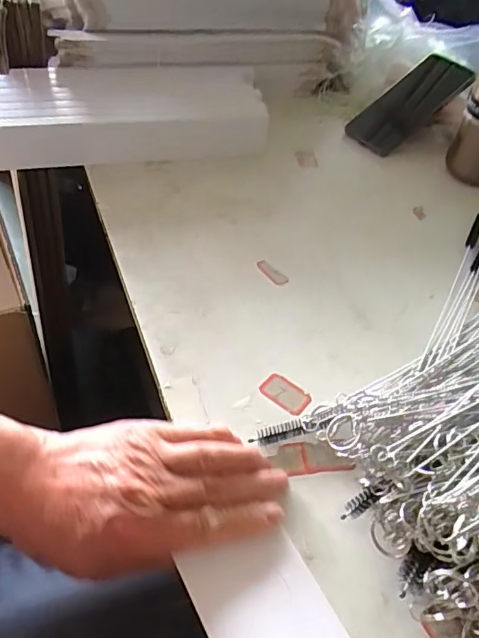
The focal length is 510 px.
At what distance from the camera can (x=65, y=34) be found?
659 mm

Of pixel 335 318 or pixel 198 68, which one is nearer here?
pixel 335 318

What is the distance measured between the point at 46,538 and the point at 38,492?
0.083 ft

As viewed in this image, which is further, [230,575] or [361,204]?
[361,204]

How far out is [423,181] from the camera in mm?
585

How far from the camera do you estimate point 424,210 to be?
1.813 feet

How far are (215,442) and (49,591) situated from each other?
212 mm

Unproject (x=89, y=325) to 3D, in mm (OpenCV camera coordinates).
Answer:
(-309, 13, 1051)

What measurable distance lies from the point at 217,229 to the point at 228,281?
0.072 meters

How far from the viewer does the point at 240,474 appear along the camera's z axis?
31.7 cm

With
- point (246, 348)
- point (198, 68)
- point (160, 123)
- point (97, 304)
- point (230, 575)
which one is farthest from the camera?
point (97, 304)

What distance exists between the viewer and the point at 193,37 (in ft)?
2.096

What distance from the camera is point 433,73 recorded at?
2.050 feet

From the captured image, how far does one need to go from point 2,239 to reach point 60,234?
0.397 feet

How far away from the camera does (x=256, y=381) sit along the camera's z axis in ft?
1.275

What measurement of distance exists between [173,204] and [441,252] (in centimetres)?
27.3

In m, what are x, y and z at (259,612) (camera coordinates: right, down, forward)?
(0.010, 0.159, 0.280)

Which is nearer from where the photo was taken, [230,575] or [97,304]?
[230,575]

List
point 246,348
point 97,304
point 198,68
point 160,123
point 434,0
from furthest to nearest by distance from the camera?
1. point 97,304
2. point 434,0
3. point 198,68
4. point 160,123
5. point 246,348

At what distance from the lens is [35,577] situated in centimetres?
41.9

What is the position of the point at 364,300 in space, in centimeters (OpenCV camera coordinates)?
(11.0, -1.7, 45.5)

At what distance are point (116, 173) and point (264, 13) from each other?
0.319m

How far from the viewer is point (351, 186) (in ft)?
1.875
